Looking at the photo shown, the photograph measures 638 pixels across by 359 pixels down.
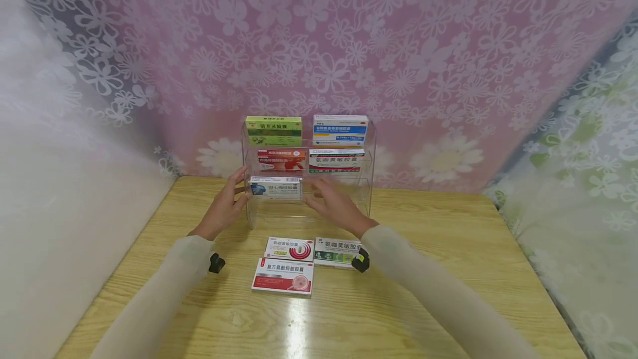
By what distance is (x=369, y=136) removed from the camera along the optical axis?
578 millimetres

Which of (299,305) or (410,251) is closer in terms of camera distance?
(410,251)

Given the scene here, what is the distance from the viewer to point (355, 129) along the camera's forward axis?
0.55m

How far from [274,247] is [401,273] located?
0.32m

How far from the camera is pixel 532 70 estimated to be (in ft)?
1.53

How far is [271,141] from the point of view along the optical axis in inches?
22.85

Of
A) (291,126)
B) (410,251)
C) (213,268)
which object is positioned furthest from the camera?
(291,126)

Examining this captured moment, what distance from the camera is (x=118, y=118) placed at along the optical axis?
19.78 inches

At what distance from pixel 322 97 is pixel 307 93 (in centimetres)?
3.5

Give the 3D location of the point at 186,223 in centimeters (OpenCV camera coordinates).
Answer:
(-35.1, 13.4, 66.5)

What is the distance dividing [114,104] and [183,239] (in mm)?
340

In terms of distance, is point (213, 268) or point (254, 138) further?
point (254, 138)

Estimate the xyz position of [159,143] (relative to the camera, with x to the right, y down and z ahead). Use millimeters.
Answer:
(-419, -111, 655)

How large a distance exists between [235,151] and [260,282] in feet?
1.31

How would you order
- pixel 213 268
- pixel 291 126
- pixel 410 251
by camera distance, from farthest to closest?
1. pixel 291 126
2. pixel 213 268
3. pixel 410 251

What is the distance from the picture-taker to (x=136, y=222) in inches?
23.85

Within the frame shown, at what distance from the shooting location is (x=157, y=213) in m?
0.67

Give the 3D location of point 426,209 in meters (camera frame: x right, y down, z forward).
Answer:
(0.336, 0.098, 0.707)

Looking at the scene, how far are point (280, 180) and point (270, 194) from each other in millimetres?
56

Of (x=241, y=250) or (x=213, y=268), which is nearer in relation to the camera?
(x=213, y=268)

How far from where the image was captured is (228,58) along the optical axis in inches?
18.13

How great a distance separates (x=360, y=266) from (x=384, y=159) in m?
0.35

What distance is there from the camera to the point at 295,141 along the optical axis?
0.58 meters
